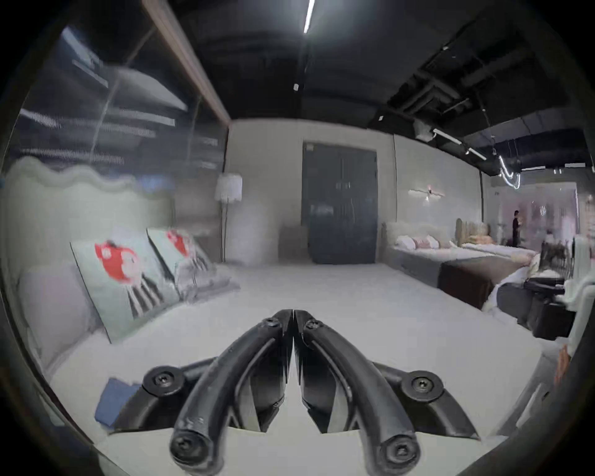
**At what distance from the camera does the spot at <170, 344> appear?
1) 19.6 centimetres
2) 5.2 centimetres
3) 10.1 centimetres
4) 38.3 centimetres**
4

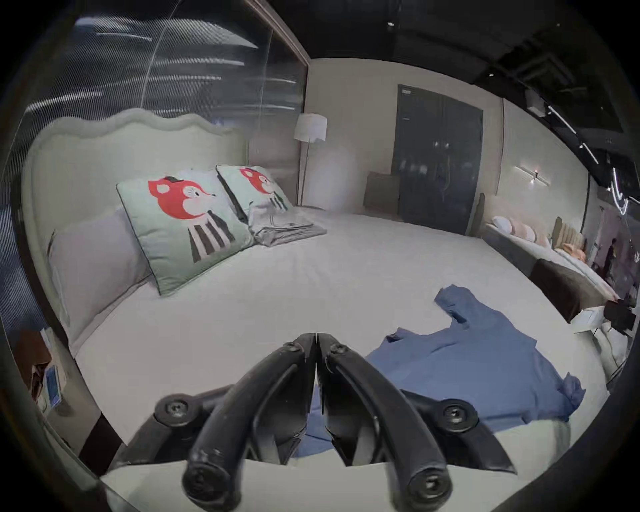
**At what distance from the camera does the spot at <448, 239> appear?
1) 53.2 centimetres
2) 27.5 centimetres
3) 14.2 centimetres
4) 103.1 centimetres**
4

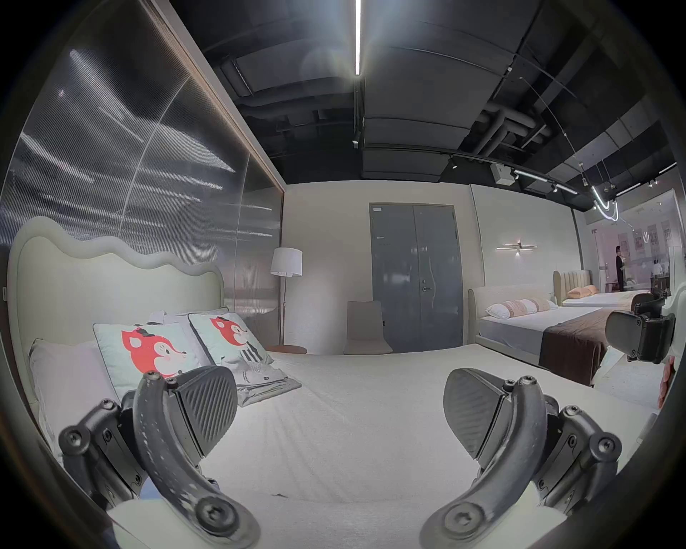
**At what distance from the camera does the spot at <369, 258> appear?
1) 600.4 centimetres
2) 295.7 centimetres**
2

